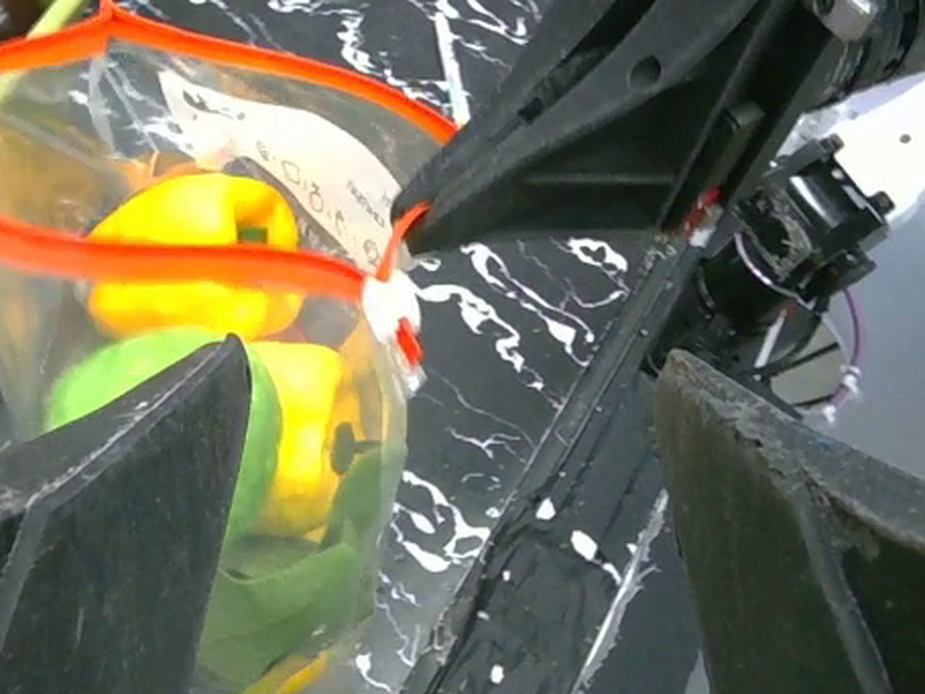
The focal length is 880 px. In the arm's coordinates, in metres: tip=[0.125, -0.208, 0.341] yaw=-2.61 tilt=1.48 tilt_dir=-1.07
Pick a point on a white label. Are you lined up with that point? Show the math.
White label: pixel (356, 212)
Where the gripper would land if it went straight down: (214, 675)
Error right in the image: about 0.000 m
Error up in the image: about 0.097 m
Image right, in the arm's axes = (cos(yaw), sin(yaw)) = (cos(-2.61), sin(-2.61)) = (-0.862, -0.507)
Image up, in the arm's axes = (-sin(yaw), cos(yaw)) = (0.507, -0.862)
Move = error right * image right + error up * image up = 0.000 * (-0.862, -0.507) + 0.097 * (0.507, -0.862) = (0.049, -0.084) m
Target = tip + move = (0.125, -0.208) + (0.049, -0.084) = (0.174, -0.292) m
Distance to move = sqrt(0.049^2 + (-0.084)^2) = 0.097 m
Lined up (within 0.02 m)? 0.097 >= 0.02, so no
